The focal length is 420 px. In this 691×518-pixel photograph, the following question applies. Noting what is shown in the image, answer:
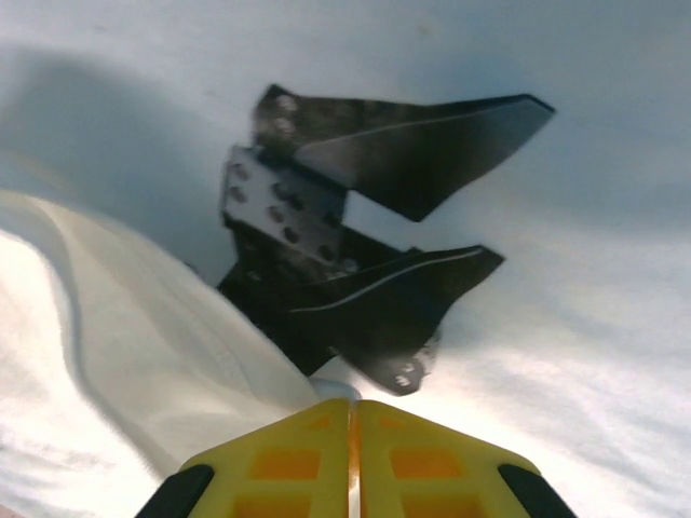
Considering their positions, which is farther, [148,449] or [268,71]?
[148,449]

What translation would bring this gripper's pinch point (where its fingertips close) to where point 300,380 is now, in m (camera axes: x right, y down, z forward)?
(-0.014, -0.002, 0.024)

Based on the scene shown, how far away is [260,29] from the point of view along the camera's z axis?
8.3 cm

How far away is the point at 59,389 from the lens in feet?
0.50

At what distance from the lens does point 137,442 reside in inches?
5.75

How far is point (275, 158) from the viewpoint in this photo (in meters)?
0.09

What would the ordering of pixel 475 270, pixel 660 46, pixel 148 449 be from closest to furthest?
pixel 660 46 < pixel 475 270 < pixel 148 449

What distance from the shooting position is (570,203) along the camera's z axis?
83mm

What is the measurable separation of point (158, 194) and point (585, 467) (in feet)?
0.44

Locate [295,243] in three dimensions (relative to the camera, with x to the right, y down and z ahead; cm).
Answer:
(-1.3, -0.5, 10.2)

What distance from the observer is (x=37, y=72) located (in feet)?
0.33

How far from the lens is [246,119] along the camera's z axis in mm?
92

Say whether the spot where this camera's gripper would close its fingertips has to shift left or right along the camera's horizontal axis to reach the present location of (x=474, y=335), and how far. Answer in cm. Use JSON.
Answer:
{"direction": "right", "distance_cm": 2.9}

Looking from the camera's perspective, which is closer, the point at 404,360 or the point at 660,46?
the point at 660,46

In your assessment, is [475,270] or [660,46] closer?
[660,46]

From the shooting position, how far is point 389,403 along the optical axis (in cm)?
11.9

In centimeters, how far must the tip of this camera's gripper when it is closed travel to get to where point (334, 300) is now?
2.9

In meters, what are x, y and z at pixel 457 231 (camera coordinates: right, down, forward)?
(0.024, -0.007, 0.092)

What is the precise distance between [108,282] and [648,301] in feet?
0.44

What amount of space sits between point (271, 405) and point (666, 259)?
101 mm

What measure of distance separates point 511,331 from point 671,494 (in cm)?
6.5

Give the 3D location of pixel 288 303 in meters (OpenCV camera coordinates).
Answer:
(-0.015, 0.011, 0.111)

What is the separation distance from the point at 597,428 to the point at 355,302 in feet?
0.23

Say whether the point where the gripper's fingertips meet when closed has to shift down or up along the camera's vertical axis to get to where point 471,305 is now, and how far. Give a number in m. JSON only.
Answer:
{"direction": "up", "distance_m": 0.025}

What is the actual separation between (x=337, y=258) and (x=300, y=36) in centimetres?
4.8

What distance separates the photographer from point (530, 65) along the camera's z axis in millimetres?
74

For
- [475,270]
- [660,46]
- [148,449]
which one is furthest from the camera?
[148,449]
